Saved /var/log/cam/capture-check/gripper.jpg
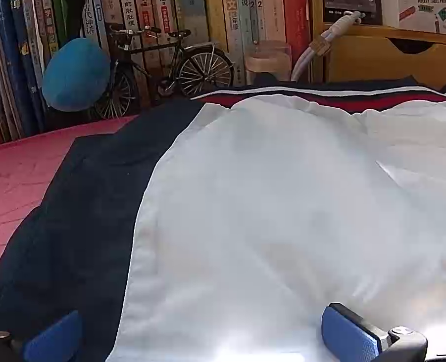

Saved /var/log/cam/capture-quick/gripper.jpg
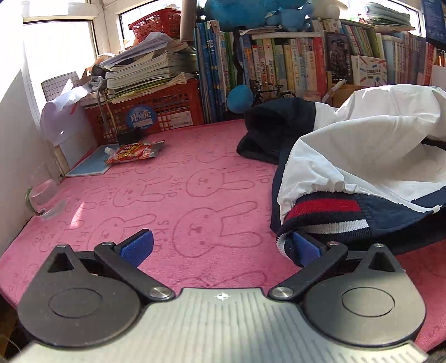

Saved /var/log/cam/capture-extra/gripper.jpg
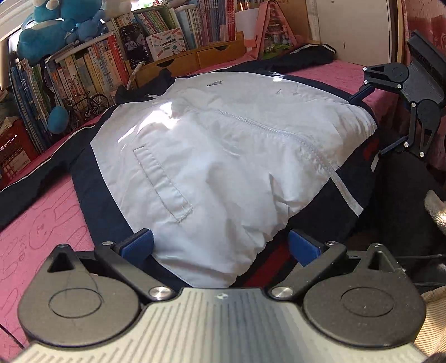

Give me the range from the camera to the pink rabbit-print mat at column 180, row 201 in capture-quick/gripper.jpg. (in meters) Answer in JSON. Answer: {"answer_m": 0.293}
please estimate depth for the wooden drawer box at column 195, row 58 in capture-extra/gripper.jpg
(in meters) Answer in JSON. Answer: {"answer_m": 0.649}
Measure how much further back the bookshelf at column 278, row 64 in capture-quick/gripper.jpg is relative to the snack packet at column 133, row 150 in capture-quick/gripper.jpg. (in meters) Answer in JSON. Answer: {"answer_m": 0.081}
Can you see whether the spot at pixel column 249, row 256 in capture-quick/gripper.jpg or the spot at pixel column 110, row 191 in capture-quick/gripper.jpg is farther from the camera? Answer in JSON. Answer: {"answer": "spot at pixel column 110, row 191 in capture-quick/gripper.jpg"}
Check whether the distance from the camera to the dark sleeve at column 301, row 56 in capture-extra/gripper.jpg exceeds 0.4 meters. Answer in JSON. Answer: {"answer": true}
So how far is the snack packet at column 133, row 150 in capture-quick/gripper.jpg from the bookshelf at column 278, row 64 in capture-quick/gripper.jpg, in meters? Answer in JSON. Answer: {"answer_m": 0.462}
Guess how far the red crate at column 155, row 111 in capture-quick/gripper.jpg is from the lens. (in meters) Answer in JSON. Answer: {"answer_m": 0.546}
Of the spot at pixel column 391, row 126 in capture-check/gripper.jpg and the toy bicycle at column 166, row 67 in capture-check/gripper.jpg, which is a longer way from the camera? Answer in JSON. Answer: {"answer": "toy bicycle at column 166, row 67 in capture-check/gripper.jpg"}
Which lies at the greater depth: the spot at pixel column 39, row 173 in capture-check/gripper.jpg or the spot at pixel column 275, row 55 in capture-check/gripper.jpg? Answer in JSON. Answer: {"answer": "spot at pixel column 275, row 55 in capture-check/gripper.jpg"}
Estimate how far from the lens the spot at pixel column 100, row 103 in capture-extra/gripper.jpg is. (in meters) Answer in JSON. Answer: {"answer_m": 0.531}
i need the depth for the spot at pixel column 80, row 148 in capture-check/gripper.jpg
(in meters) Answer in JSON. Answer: {"answer_m": 0.278}
